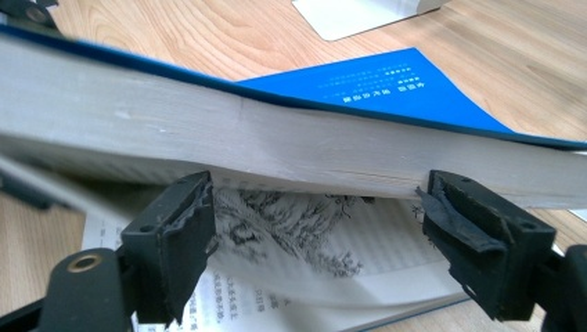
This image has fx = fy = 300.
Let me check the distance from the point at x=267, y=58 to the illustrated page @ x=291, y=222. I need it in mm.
168

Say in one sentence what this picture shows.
A black two-fingered gripper is at the pages of a thick open book with a blue cover on a wooden surface.

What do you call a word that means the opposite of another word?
An antonym

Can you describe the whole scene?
A thick book with a blue cover lies open on a light wood-grain surface, with black gripper fingers reaching in from both sides at the bottom. One of its pages has a dark drawing beside printed text. A whitish object sits on the surface near the top of the view.

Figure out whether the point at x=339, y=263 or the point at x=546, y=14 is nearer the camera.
point at x=339, y=263

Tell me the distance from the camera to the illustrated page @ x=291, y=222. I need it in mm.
171

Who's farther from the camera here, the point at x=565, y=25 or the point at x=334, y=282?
point at x=565, y=25

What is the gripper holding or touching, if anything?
The pages of an open book

